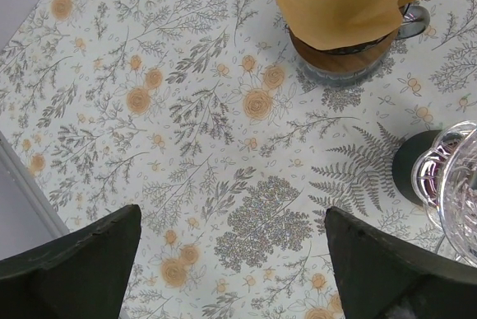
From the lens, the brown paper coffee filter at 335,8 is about 27 centimeters away.
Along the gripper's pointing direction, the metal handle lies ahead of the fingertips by 22 centimeters.
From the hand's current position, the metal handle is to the right.
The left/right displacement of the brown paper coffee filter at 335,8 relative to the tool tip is 9 centimeters to the right.
